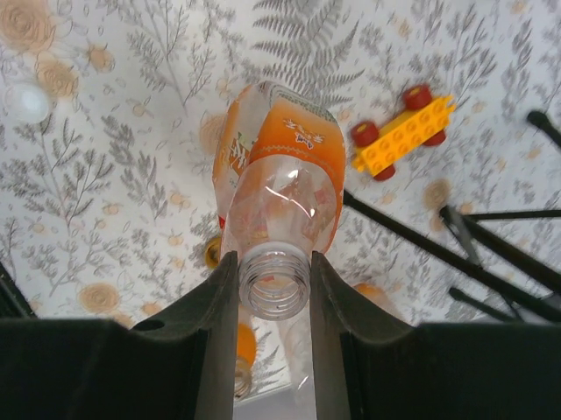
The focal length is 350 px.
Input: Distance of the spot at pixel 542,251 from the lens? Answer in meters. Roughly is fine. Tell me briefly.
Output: From the viewpoint of this photo, the spot at pixel 542,251 is 0.51 m away.
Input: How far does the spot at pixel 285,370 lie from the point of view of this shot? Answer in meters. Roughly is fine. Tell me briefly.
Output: The distance from the camera to the spot at pixel 285,370 is 0.49 m.
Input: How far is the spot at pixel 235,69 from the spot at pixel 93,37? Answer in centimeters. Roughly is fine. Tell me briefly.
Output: The distance from the spot at pixel 235,69 to the spot at pixel 93,37 is 11 cm.
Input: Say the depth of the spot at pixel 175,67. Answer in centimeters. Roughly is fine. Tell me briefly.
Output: The camera sees the spot at pixel 175,67 at a depth of 29 cm.
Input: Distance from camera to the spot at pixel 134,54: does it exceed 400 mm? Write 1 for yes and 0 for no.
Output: 0
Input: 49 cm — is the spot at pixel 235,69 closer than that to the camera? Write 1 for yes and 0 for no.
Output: 1
